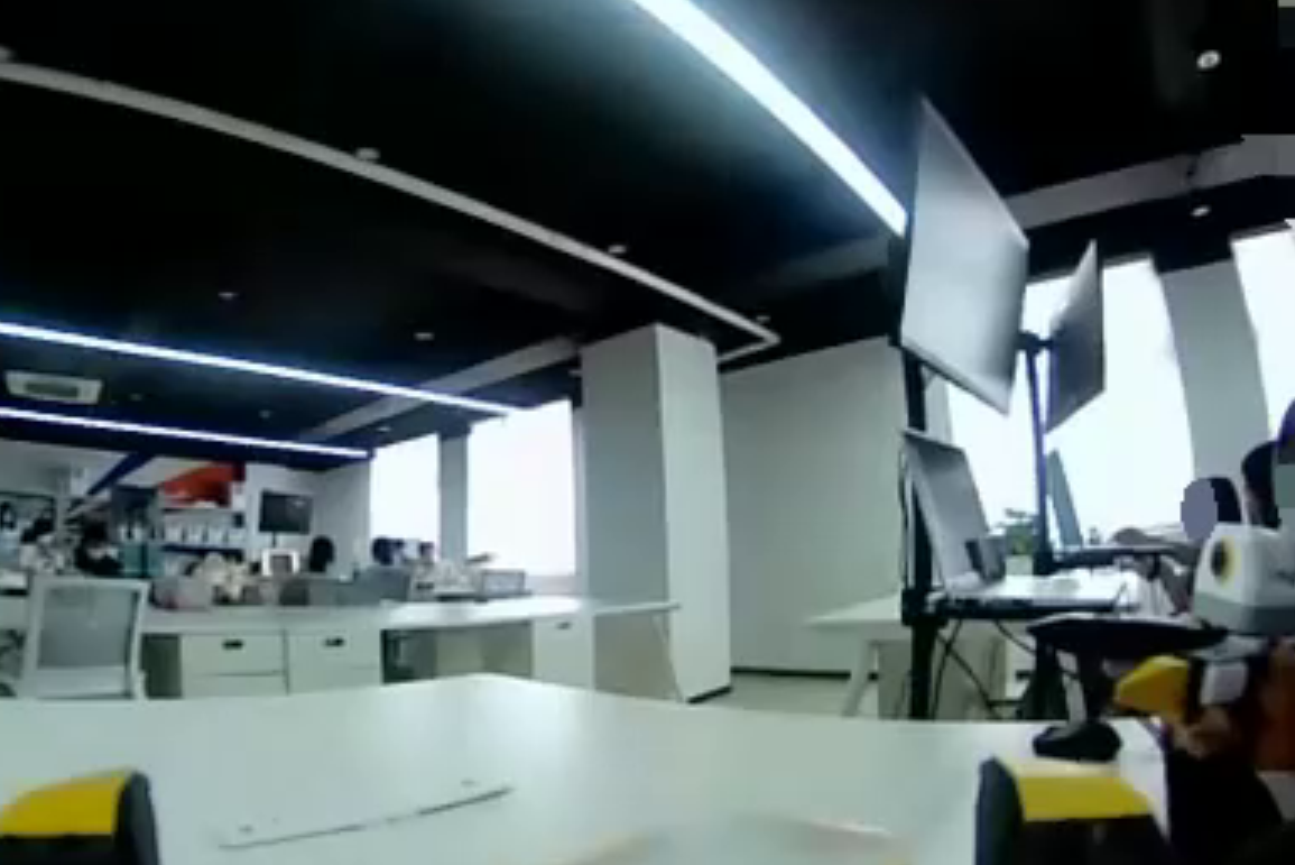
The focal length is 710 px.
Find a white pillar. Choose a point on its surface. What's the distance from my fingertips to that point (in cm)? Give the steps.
Where the fingertips would meet: at (546, 724), depth ≈ 12.4 cm
White pillar: at (650, 422), depth ≈ 488.1 cm
Forward = object depth - fingertip depth = 488.1 - 12.4 = 475.7 cm
Right of the fingertips ≈ 63.1 cm
Down from the fingertips ≈ -24.9 cm
Total distance = sqrt(forward^2 + right^2 + down^2) = sqrt(475.7^2 + 63.1^2 + (-24.9)^2) = 480.5 cm
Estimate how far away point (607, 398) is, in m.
5.184
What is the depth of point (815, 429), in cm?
538.1
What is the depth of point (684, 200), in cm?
368.9
